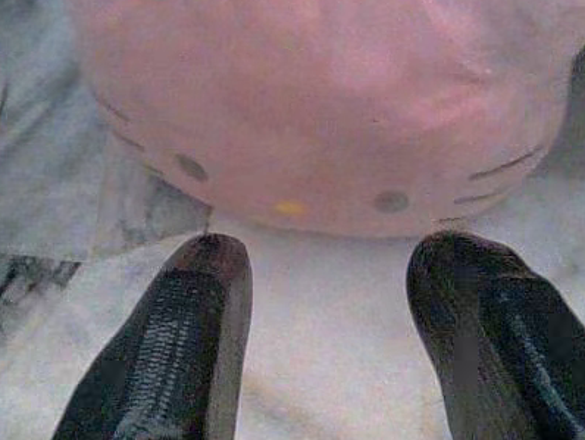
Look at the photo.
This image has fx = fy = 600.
- What's the depth of the surface at <272, 165> in this frame?
- It's roughly 50.5 centimetres from the lens.
- I need to know if the pillow at <325, 71> is closer than 20 centimetres to the camera. (Y/N)
- N.
